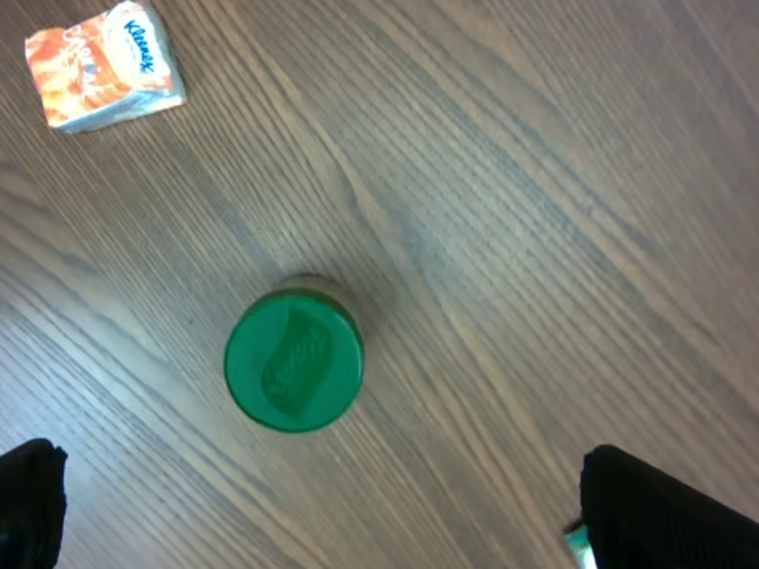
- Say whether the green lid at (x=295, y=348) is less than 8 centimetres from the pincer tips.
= no
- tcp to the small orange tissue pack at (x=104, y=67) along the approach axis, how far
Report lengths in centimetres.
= 22.6
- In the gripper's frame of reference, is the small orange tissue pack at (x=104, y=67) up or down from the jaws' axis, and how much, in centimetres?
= up 6.0
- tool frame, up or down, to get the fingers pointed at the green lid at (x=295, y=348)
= down
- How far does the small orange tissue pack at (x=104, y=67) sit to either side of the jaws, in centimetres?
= left 12.6
